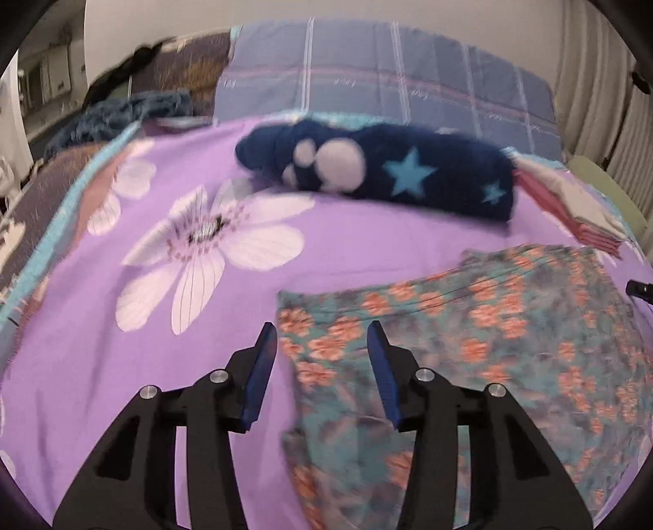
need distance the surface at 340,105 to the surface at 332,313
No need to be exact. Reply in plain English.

Going straight from the surface at 340,105 to the surface at 332,313 covers 0.69 metres.

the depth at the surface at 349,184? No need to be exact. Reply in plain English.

From where the picture was taken, the surface at 349,184 is about 0.29 metres away.

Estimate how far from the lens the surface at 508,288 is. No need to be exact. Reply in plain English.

The scene depth at the surface at 508,288 is 0.18 metres.

